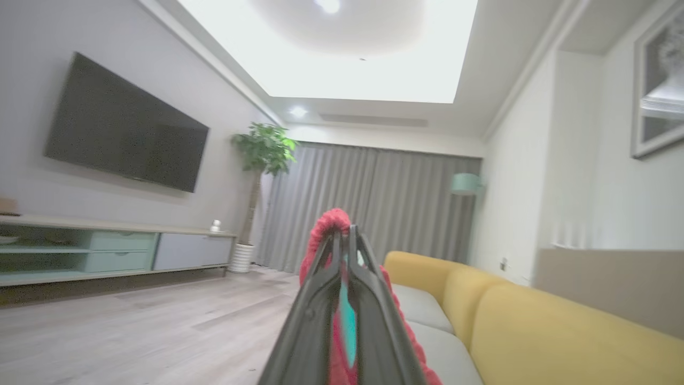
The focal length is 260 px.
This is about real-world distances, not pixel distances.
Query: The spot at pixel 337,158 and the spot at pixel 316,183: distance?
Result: 51 centimetres.
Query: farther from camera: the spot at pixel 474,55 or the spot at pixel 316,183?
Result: The spot at pixel 316,183.
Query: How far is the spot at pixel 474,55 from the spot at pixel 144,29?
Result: 270 centimetres.
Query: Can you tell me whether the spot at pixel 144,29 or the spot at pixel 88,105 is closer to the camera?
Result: The spot at pixel 88,105.
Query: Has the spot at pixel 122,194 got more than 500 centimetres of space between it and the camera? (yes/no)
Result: No.
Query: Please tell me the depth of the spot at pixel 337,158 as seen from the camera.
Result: 397 centimetres.
